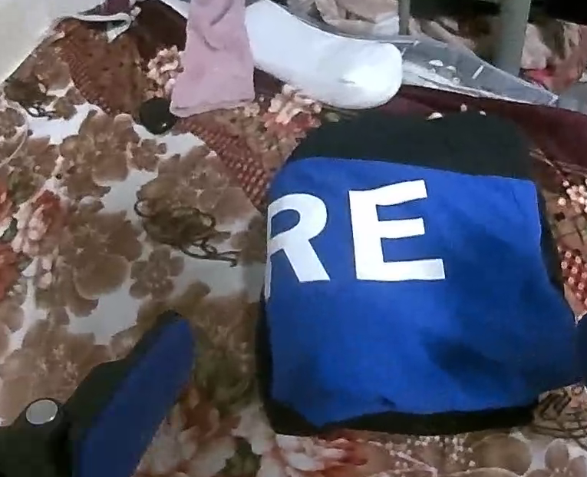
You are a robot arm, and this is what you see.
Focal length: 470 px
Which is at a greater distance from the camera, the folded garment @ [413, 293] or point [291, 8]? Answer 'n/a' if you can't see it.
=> point [291, 8]
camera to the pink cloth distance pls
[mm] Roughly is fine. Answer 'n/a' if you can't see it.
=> 925
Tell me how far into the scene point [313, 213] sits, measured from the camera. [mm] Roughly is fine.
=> 448
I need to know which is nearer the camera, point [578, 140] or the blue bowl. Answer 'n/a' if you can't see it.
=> n/a
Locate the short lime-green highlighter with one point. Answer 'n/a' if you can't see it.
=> n/a
